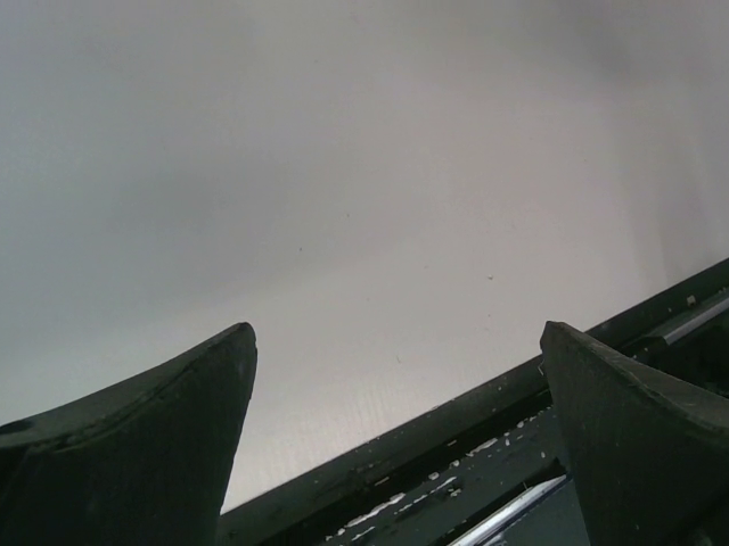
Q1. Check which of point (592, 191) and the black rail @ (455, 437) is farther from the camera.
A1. Point (592, 191)

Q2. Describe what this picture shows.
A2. Two dark gripper fingers reach in from the bottom corners over a plain, pale surface with a few tiny specks, bordered at the lower right by a scuffed black edge with metallic strips.

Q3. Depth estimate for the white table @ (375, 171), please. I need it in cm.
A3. 31.4 centimetres

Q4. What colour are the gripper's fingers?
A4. Black

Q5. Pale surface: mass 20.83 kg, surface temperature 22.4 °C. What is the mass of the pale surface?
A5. 20.83 kg

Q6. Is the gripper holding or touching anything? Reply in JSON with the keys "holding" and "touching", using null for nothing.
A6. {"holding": null, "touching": null}

